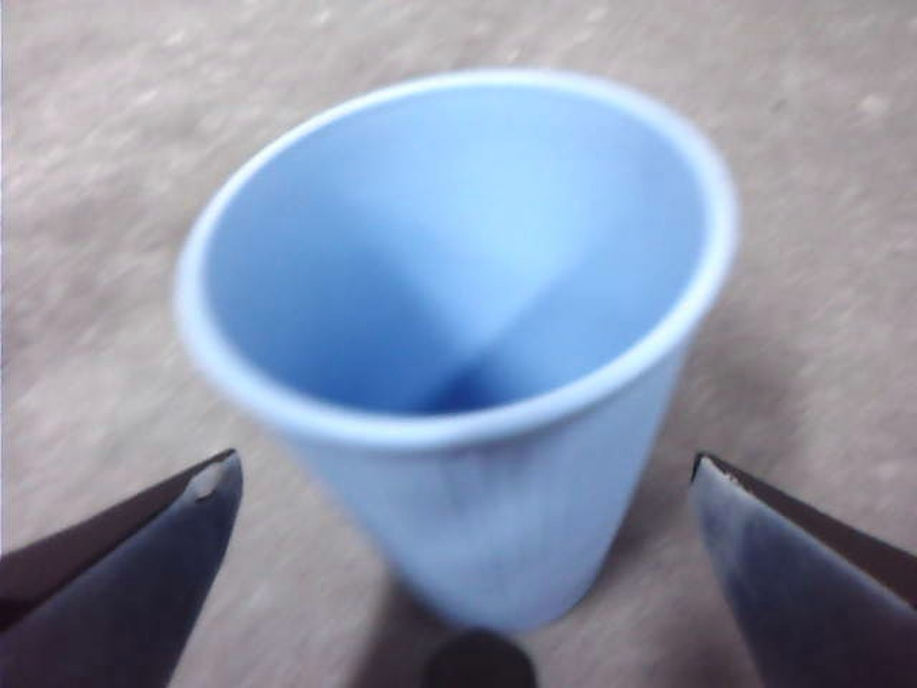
Input: Need to align with the cup at (453, 285): what's my horizontal and vertical correction (centimeters)? No need to be exact. Answer in a sentence.
Output: Adjust 0 cm left and 3 cm up.
Input: How far forward is the cup at (453, 285), measured from the fingertips along where the gripper points (centimeters)? No need to be exact. Tell me briefly.
Output: 3 cm in the pointing direction.
